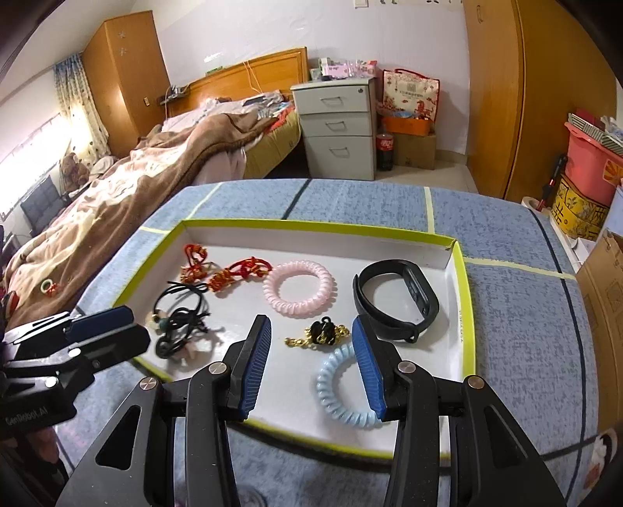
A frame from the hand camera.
Q: Need depth of the black wristband at <395, 300> from the camera. Give it in cm. Digits only.
A: 17
Q: For my depth test, please say which of the bed at <136, 187> and the spot at pixel <403, 74> is the farther object.
A: spot at pixel <403, 74>
Q: Please identify which of the black charm at <317, 334> and the spot at pixel <227, 107> is nearest the camera.
A: black charm at <317, 334>
Q: I need to know which of the spot at pixel <208, 211> and the spot at pixel <377, 153> is farther from the camera.
A: spot at pixel <377, 153>
